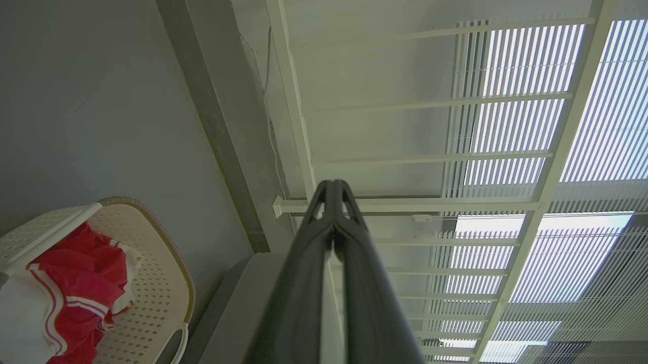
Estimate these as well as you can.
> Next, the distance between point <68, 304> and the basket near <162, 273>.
15.5 cm
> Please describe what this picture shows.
The picture, taken at a tilted angle, shows a dim indoor space with a perforated plastic basket of red and white fabric on the left, a dark gripper in the foreground, and a pale frame with bright slatted panels on the right.
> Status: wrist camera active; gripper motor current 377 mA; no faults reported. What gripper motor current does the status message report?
The reported gripper motor current is 377 mA.
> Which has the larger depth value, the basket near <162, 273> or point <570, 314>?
point <570, 314>
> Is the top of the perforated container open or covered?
It is open.
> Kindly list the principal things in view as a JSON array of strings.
["perforated plastic basket", "red and white fabric", "dark gripper", "pale frame with bars", "slatted panels", "thin hanging cable"]
